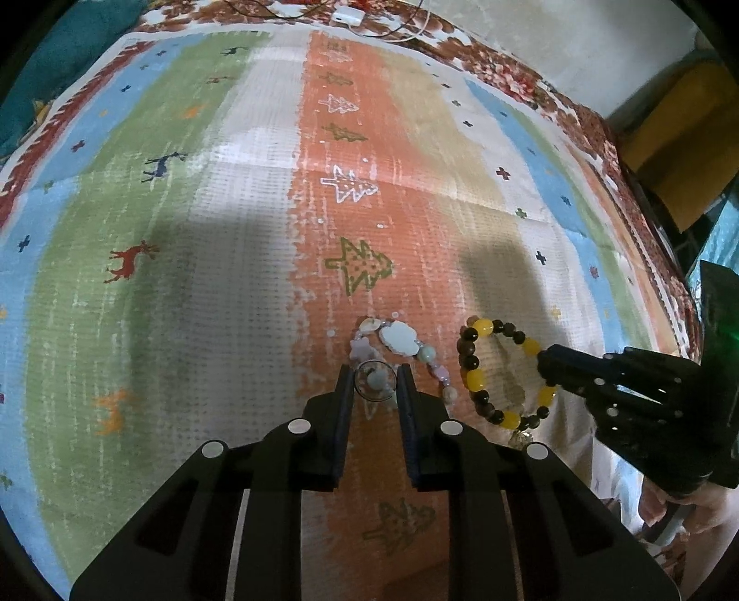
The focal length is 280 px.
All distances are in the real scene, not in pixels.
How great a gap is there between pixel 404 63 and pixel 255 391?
0.524 meters

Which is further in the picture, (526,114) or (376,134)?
(526,114)

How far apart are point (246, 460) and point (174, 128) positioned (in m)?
0.248

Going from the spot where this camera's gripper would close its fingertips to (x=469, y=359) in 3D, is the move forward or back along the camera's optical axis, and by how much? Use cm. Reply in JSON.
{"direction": "forward", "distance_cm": 3.8}

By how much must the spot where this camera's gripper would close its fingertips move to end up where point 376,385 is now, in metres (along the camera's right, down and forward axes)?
(0.001, 0.006, 0.012)

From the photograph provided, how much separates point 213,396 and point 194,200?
0.119 metres

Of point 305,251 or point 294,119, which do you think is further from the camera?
point 294,119

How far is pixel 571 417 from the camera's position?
7.23 inches

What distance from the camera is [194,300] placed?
12.5 centimetres

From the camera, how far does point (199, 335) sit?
0.120 meters

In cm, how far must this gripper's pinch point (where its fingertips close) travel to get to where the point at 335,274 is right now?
6.4

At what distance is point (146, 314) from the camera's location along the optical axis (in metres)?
0.111

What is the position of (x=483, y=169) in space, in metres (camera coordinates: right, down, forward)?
(0.122, -0.152, 0.276)

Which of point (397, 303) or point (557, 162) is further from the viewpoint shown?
point (557, 162)

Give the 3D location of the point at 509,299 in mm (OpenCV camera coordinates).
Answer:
(107, -5, 208)

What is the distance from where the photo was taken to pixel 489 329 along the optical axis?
18.5 cm

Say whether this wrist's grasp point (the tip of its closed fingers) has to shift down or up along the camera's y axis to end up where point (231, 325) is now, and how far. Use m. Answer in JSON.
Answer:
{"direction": "up", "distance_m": 0.025}

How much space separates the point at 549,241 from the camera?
0.882ft

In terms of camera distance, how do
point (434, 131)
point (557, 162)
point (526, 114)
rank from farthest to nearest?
point (526, 114)
point (557, 162)
point (434, 131)

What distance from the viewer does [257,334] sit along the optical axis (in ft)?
0.431

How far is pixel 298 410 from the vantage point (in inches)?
4.89

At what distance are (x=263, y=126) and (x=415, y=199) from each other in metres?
0.141

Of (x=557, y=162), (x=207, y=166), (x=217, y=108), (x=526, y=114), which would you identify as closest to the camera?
(x=207, y=166)

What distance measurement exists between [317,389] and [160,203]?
5.94 inches

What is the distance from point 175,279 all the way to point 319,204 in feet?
0.336

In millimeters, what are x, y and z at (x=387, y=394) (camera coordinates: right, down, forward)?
(7, 46, 143)

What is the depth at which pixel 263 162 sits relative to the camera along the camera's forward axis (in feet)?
0.569
